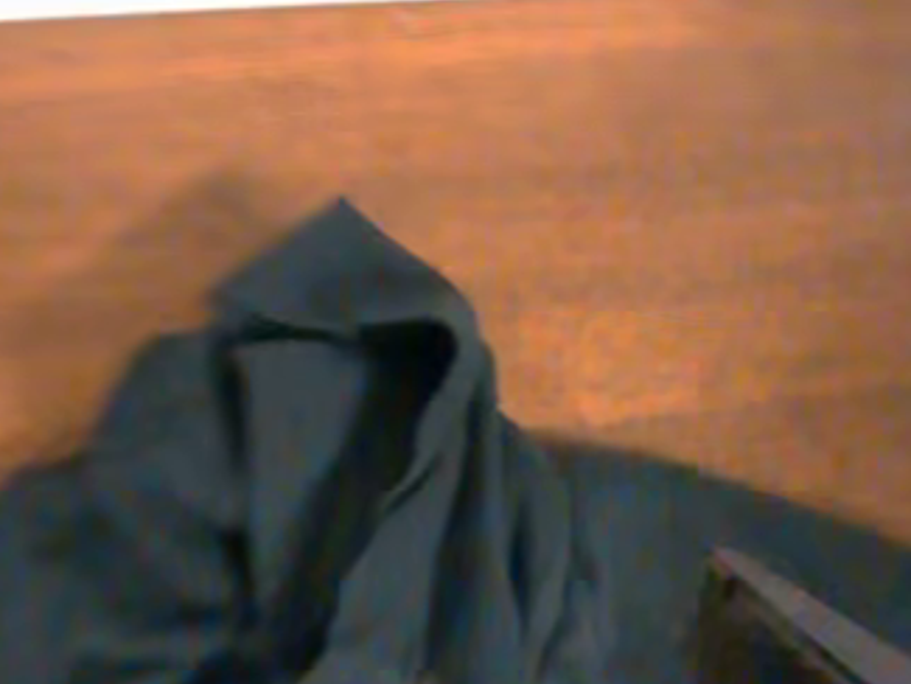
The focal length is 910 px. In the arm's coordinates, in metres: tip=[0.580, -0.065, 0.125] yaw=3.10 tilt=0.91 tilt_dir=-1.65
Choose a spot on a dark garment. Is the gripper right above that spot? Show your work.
Dark garment: at (323, 587)
Spot straight below the gripper: (302, 666)
Offset right in the picture ≈ 0.004 m
Offset up in the picture ≈ 0.017 m
Picture right, in the arm's axes = (cos(yaw), sin(yaw)) = (cos(3.10), sin(3.10)) = (-0.999, 0.042)
Picture up, in the arm's axes = (-sin(yaw), cos(yaw)) = (-0.042, -0.999)
Move = offset right × picture right + offset up × picture up = 0.004 × (-0.999, 0.042) + 0.017 × (-0.042, -0.999) = (-0.005, -0.017) m
Target = tip + move = (0.580, -0.065) + (-0.005, -0.017) = (0.575, -0.082) m
Distance to move = √((-0.005)² + (-0.017)²) = 0.018 m
Lined up (within 0.02 m)? 0.018 < 0.02, so yes
